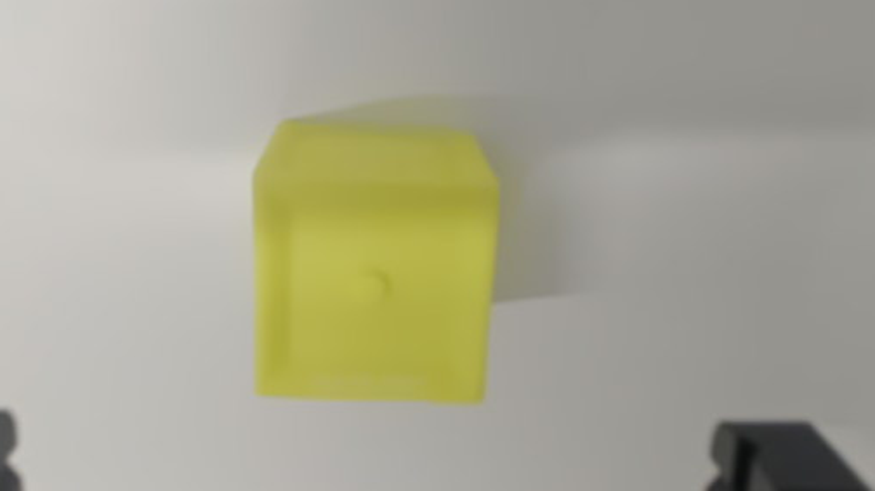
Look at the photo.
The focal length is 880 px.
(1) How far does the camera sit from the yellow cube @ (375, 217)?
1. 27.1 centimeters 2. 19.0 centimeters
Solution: 2. 19.0 centimeters
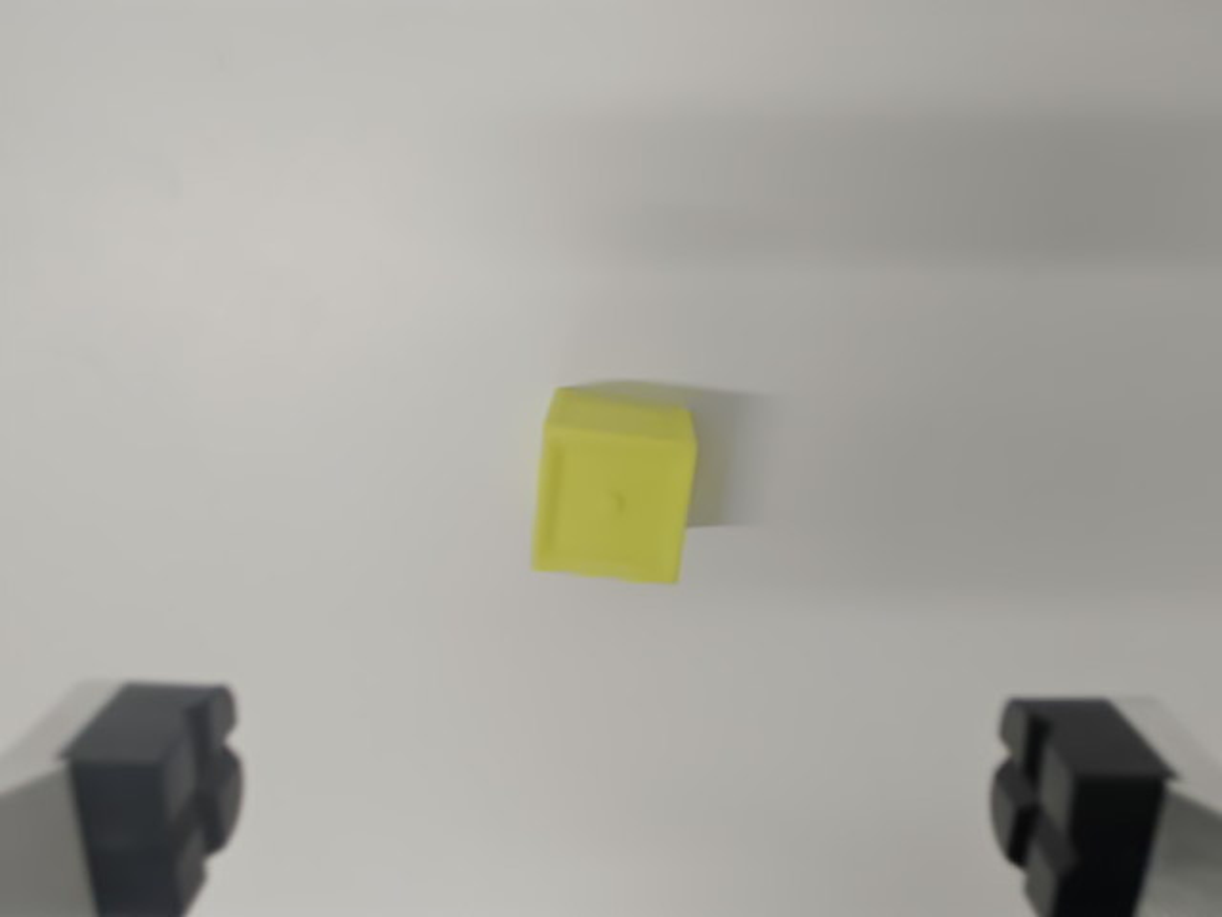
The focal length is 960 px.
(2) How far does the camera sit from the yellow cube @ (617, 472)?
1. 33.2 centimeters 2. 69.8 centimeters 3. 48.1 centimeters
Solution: 1. 33.2 centimeters
